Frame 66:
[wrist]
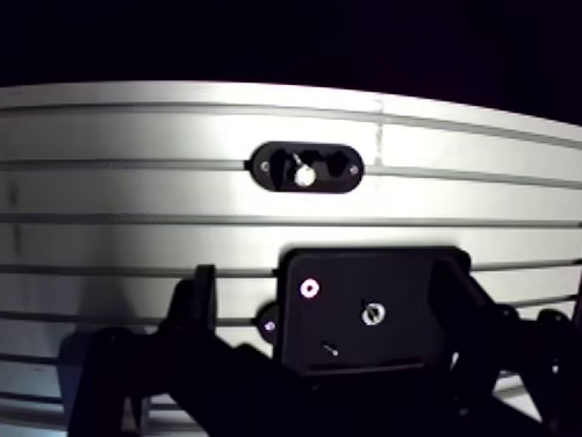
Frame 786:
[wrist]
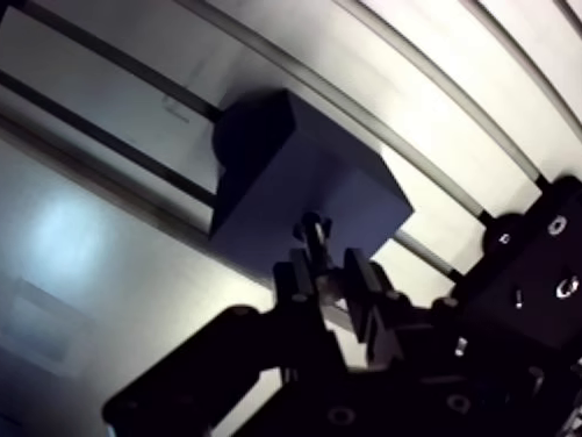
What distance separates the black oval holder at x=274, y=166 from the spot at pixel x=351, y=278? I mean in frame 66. 13.5 cm
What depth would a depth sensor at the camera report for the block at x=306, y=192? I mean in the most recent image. 20.7 cm
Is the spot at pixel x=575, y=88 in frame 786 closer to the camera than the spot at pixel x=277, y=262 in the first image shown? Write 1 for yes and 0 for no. 1
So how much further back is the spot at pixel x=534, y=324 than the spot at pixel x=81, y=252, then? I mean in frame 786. 8.6 cm
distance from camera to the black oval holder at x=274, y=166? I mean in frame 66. 39.3 cm
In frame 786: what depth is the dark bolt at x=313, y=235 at 20.0 cm
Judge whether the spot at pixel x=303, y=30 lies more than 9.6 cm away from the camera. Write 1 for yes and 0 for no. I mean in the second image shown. 1
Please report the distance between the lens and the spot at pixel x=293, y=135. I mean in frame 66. 40.1 cm
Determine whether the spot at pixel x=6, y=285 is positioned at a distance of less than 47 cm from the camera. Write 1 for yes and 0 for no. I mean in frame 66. 1
